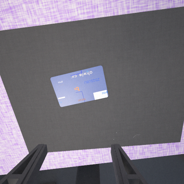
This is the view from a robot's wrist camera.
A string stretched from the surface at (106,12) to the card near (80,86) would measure 11 cm.
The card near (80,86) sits 19 cm from the camera.
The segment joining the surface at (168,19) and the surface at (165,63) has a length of 6 cm.
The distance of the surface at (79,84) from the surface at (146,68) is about 11 cm.
